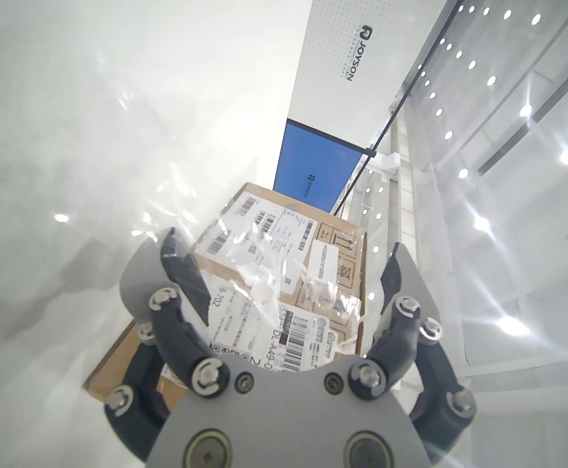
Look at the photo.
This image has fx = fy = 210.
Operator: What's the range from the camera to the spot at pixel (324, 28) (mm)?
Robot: 1640 millimetres
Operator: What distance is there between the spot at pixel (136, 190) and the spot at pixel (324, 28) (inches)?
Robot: 90.2 inches
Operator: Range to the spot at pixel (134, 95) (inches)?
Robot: 3.3 inches
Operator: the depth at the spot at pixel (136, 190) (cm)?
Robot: 10.8 centimetres
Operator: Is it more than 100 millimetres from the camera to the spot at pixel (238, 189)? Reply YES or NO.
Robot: YES
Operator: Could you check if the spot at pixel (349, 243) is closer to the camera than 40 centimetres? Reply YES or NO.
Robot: YES
